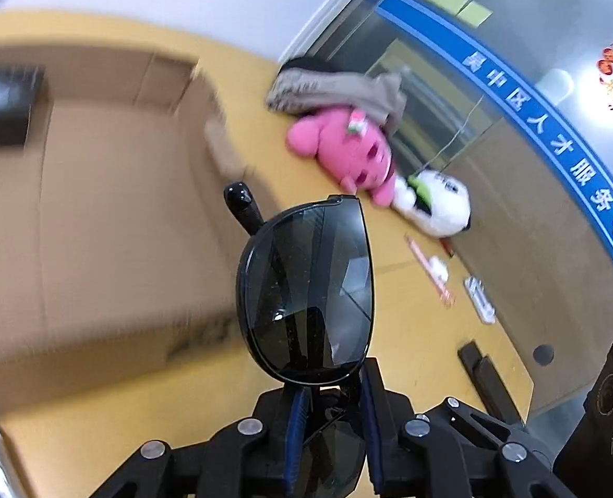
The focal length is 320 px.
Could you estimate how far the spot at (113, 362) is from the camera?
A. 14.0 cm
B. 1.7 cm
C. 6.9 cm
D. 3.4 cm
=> A
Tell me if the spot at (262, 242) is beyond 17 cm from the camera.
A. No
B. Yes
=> A
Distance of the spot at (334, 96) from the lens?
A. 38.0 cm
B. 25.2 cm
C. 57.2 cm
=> C
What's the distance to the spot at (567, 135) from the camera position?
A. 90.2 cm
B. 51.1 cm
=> B
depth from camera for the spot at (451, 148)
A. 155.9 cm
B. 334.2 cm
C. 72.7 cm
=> C
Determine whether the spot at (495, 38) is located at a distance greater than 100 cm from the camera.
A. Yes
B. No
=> B
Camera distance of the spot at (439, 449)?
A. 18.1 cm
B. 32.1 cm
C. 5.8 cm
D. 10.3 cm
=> C
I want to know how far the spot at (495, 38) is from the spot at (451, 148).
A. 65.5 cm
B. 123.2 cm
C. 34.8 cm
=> C
